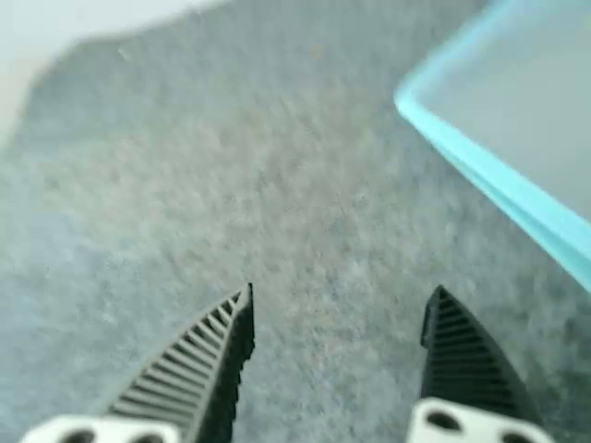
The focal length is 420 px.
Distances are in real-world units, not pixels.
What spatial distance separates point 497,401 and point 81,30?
0.657 m

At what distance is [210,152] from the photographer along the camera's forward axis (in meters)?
0.342

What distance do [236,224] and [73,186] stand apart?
7.88 inches

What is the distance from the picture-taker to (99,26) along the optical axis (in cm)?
55.7

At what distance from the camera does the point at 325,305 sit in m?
0.231

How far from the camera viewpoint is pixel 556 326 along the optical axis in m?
0.183

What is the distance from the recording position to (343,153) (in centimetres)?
28.5

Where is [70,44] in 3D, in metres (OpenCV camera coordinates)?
(-0.310, -0.246, 0.580)

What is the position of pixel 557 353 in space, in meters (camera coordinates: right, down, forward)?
(0.112, 0.056, 0.177)

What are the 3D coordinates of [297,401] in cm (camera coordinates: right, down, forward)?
(0.2, 9.0, 20.9)

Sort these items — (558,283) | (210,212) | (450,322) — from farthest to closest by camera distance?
(210,212)
(558,283)
(450,322)

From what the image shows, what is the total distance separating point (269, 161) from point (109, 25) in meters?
0.393

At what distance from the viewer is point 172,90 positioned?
0.418m

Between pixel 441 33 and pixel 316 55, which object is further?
pixel 316 55

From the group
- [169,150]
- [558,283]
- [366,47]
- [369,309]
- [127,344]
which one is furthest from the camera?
[169,150]

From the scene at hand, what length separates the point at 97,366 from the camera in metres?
0.269

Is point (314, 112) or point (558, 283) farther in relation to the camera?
point (314, 112)

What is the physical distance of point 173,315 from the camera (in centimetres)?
26.8

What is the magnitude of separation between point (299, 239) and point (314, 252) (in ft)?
0.048

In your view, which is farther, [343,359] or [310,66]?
[310,66]

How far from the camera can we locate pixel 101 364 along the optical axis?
0.884 feet

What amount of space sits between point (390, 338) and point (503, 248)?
0.072 m

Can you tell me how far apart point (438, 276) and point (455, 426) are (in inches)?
6.01
